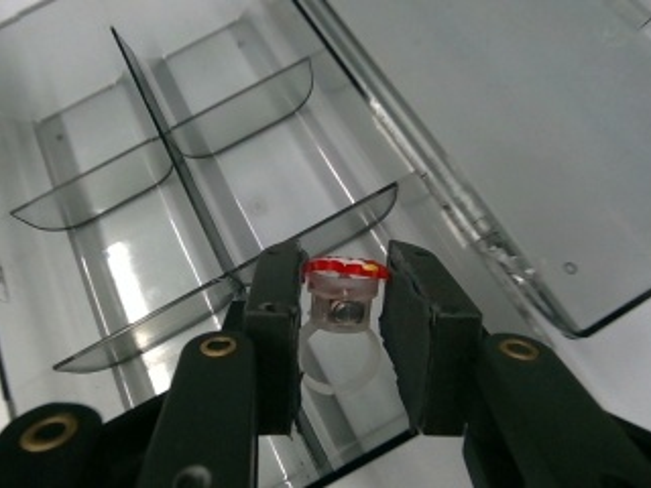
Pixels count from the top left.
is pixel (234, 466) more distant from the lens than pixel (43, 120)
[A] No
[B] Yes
A
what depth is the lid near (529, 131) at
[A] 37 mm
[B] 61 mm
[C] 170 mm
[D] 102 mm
C
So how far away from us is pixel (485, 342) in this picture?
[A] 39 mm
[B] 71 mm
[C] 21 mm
B
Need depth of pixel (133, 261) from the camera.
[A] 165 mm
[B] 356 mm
A
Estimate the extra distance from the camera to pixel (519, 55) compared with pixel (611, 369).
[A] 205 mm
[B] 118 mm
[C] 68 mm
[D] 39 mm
D
